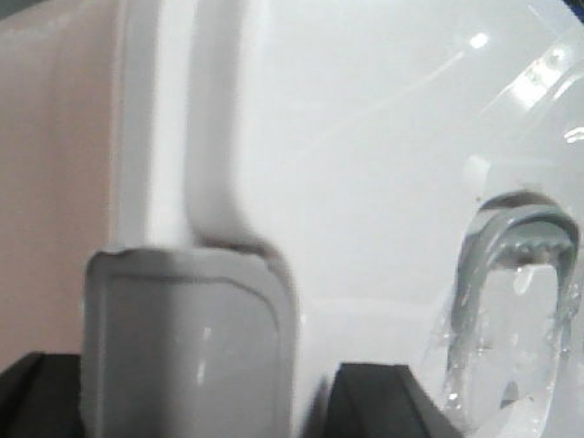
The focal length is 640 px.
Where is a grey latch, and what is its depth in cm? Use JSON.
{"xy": [182, 413], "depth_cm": 9.2}
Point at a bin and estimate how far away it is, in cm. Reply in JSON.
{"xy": [351, 155], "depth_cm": 11.9}
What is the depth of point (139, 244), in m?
0.112
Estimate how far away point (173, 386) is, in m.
0.091
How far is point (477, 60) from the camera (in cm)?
14.1
